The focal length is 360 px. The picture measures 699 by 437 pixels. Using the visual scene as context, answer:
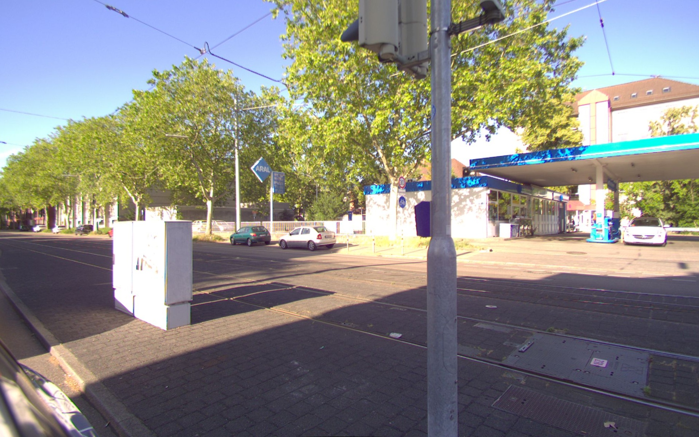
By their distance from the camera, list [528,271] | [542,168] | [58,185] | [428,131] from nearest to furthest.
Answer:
[428,131] → [528,271] → [542,168] → [58,185]

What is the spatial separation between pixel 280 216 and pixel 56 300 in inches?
1997

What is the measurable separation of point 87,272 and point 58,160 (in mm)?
55312

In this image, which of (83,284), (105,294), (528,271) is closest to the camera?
(105,294)

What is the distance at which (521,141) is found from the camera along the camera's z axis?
171ft

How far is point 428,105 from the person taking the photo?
1857 mm

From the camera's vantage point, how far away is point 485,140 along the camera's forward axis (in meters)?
20.6

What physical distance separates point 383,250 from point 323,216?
45.7 ft

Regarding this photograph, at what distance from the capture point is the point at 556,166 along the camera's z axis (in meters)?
22.2

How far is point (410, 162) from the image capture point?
20.3m

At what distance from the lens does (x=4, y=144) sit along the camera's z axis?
19.3 metres

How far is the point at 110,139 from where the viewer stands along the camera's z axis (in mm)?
37777

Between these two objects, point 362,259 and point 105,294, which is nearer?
point 105,294

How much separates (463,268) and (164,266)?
9.52 meters

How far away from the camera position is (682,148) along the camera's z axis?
54.6 feet

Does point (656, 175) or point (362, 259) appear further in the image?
point (656, 175)

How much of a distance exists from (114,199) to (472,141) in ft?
166

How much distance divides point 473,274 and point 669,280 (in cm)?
458

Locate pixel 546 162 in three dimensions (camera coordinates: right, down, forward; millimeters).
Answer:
(11411, -2993, 20448)

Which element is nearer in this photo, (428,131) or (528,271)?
(428,131)

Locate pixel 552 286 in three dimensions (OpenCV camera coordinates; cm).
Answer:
(444, 142, 773)

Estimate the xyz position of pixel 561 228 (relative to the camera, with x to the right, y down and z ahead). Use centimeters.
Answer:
(2494, 121, 4174)

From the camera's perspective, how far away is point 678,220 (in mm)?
41931
